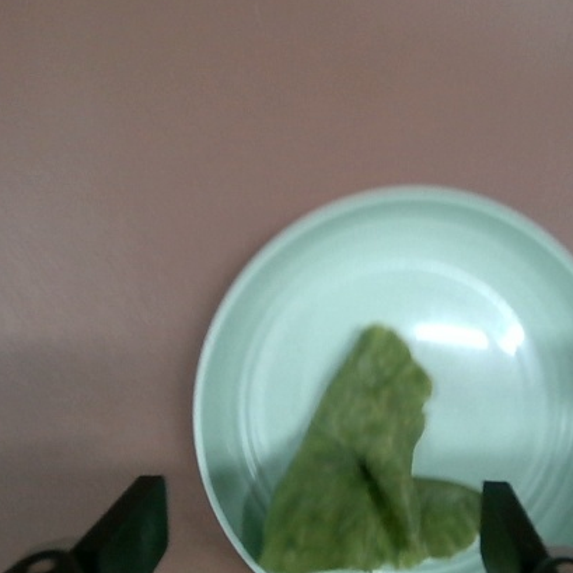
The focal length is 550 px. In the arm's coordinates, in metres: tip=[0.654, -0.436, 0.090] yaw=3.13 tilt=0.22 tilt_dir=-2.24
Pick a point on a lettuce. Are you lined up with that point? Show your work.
Lettuce: pixel (362, 485)
Where the gripper would land: (313, 460)
Offset right in the picture ≈ 0.021 m
Offset up in the picture ≈ -0.012 m
Picture right, in the arm's axes = (cos(yaw), sin(yaw)) = (cos(3.13), sin(3.13)) = (-1.000, 0.012)
Picture up, in the arm's axes = (-sin(yaw), cos(yaw)) = (-0.012, -1.000)
Move = offset right × picture right + offset up × picture up = 0.021 × (-1.000, 0.012) + (-0.012) × (-0.012, -1.000) = (-0.021, 0.012) m
Target = tip + move = (0.654, -0.436) + (-0.021, 0.012) = (0.633, -0.424) m
Distance to move = √((-0.021)² + 0.012²) = 0.024 m
Lined up (within 0.02 m)? 0.024 ≥ 0.02, so no
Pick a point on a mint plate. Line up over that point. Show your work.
Mint plate: pixel (545, 289)
Where the gripper would land: (313, 460)
Offset right in the picture ≈ 0.111 m
Offset up in the picture ≈ 0.074 m
Picture right, in the arm's axes = (cos(yaw), sin(yaw)) = (cos(3.13), sin(3.13)) = (-1.000, 0.012)
Picture up, in the arm's axes = (-sin(yaw), cos(yaw)) = (-0.012, -1.000)
Move = offset right × picture right + offset up × picture up = 0.111 × (-1.000, 0.012) + 0.074 × (-0.012, -1.000) = (-0.112, -0.073) m
Target = tip + move = (0.654, -0.436) + (-0.112, -0.073) = (0.542, -0.509) m
Distance to move = √((-0.112)² + (-0.073)²) = 0.134 m
Lined up before the move (within 0.02 m)? 0.134 ≥ 0.02, so no
